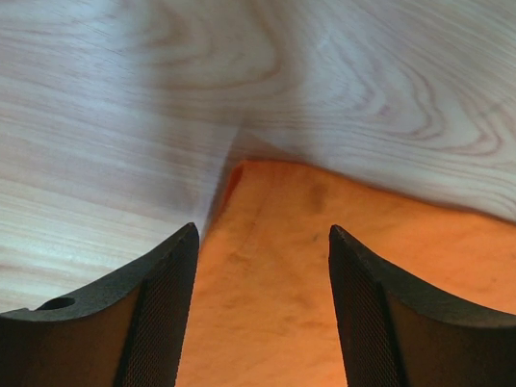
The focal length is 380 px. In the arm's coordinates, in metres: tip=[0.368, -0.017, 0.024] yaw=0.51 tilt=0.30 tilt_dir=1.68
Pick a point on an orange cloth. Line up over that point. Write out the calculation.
Orange cloth: at (262, 347)
Spot straight below the gripper: (259, 218)
Offset right in the picture ≈ 0.002 m
Offset up in the picture ≈ -0.101 m
Picture right, in the arm's axes = (cos(yaw), sin(yaw)) = (cos(0.51), sin(0.51)) = (0.873, 0.488)
Picture up, in the arm's axes = (-sin(yaw), cos(yaw)) = (-0.488, 0.873)
Move = offset right × picture right + offset up × picture up = 0.002 × (0.873, 0.488) + (-0.101) × (-0.488, 0.873) = (0.051, -0.087) m
New position = tip + move = (0.368, -0.017) + (0.051, -0.087) = (0.419, -0.104) m
Length of the move = √(0.051² + (-0.087)²) = 0.101 m
Lined up before the move (within 0.02 m)? 0.101 ≥ 0.02, so no
